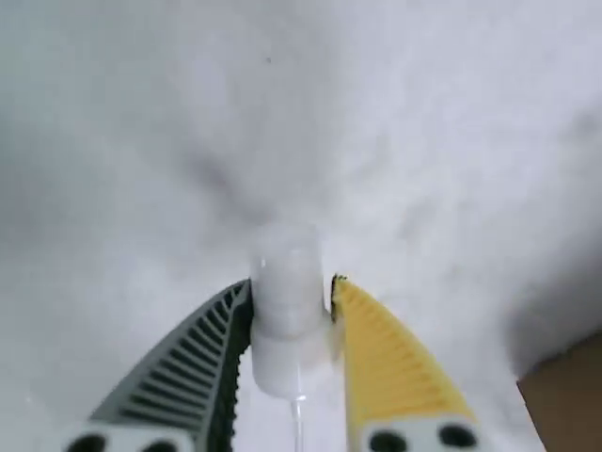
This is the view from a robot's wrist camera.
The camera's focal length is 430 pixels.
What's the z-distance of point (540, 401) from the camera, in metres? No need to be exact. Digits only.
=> 0.17
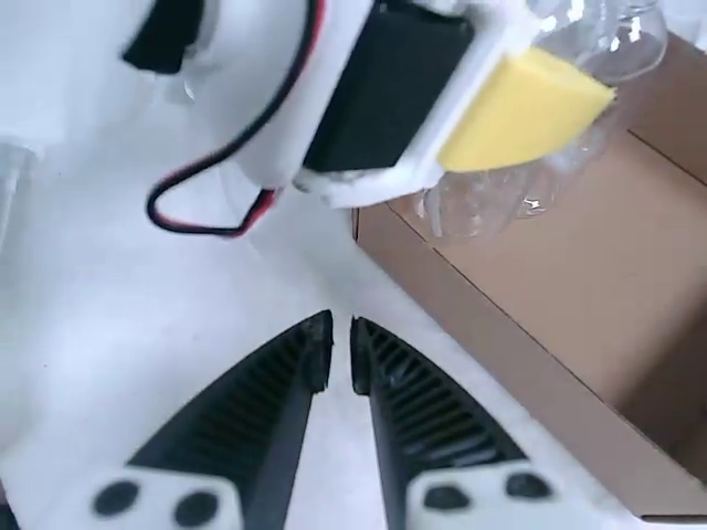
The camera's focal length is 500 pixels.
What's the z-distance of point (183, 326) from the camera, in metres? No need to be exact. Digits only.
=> 0.22
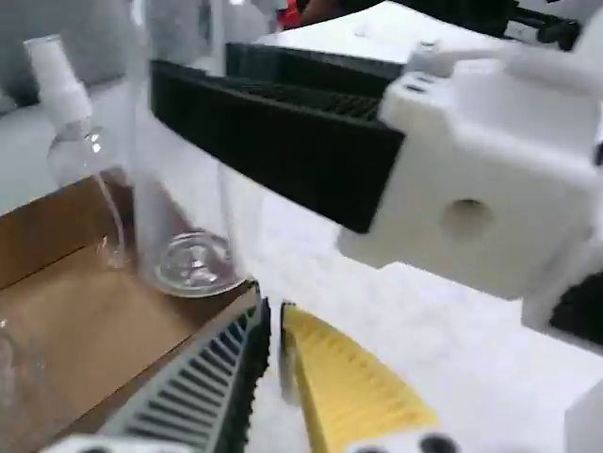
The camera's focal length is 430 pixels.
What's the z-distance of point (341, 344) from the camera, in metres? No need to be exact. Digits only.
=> 0.10
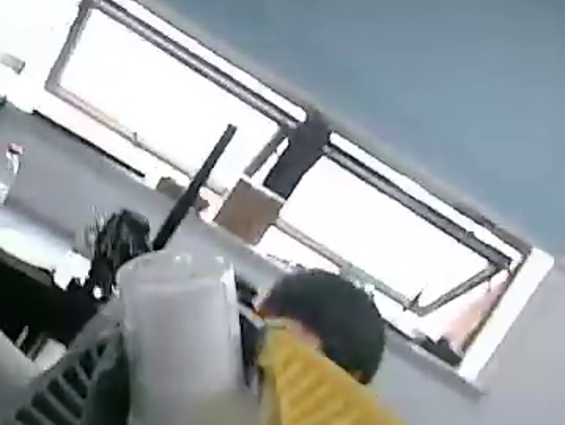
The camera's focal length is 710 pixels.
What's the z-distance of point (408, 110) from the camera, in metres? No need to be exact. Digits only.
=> 1.70
